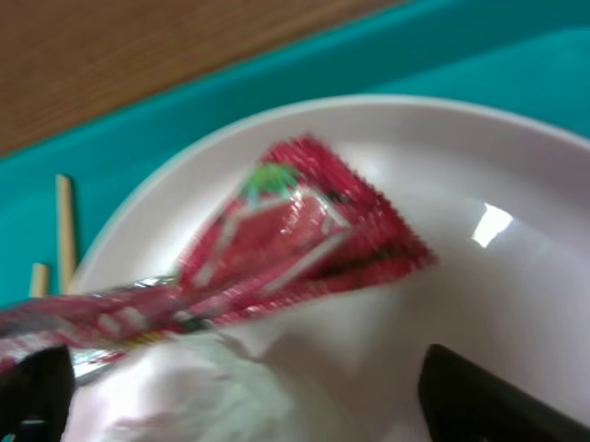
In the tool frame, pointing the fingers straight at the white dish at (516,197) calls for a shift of 0.065 m to the right and 0.037 m up.
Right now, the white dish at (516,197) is 0.076 m from the gripper tips.
